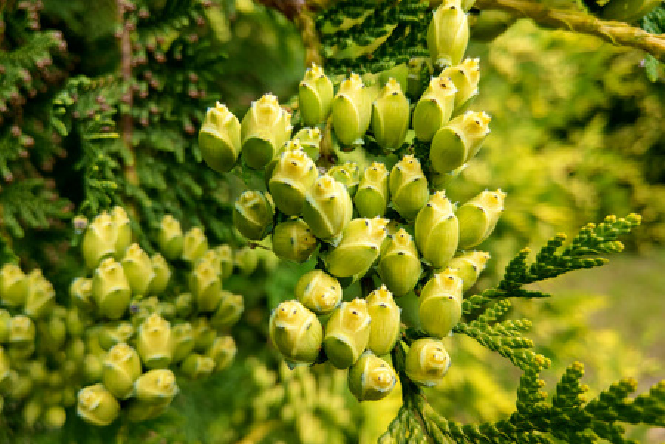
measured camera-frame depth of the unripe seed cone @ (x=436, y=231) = 11.8 cm
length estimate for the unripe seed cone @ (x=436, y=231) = 1.1 cm
